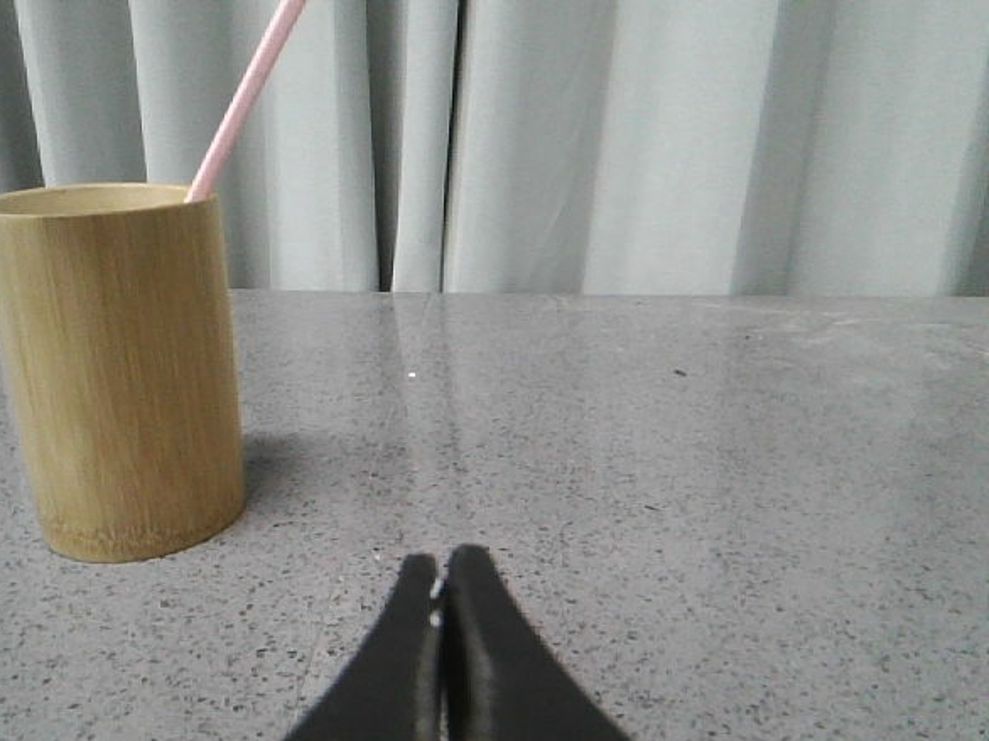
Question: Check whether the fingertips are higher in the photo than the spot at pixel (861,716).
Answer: Yes.

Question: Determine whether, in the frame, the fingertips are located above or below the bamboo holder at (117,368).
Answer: The fingertips appear below the bamboo holder at (117,368) in the frame.

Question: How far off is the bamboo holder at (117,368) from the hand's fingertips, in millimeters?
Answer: The gap between the jaw tips and the bamboo holder at (117,368) is about 204 millimeters.

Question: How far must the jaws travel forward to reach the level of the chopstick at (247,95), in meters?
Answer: The along-axis distance from the fingertips to the chopstick at (247,95) works out to 0.223 meters.

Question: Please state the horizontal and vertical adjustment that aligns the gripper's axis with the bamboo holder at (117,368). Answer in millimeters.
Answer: To center the bamboo holder at (117,368) on the tool axis, the gripper moves 114 millimeters to the left and 23 millimeters down.

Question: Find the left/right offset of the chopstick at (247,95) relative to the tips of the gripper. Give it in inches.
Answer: The left-right offset of the chopstick at (247,95) with respect to the end effector is 3.0 inches to the left.

